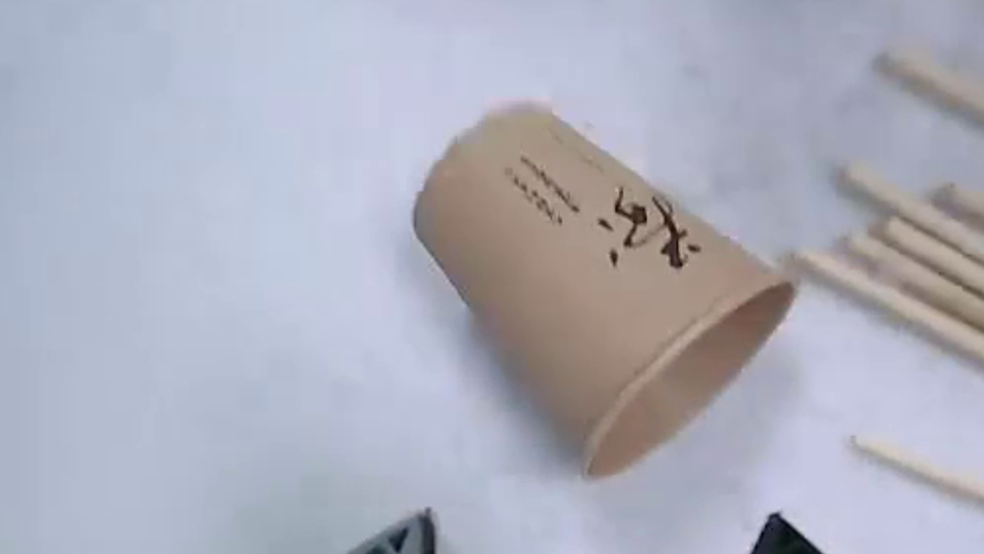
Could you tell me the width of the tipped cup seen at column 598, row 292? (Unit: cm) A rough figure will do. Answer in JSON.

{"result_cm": 6}

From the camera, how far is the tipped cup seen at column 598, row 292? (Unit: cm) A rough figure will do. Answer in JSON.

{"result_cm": 21}

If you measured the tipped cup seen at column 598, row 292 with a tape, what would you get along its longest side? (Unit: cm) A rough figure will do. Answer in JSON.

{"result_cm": 10}

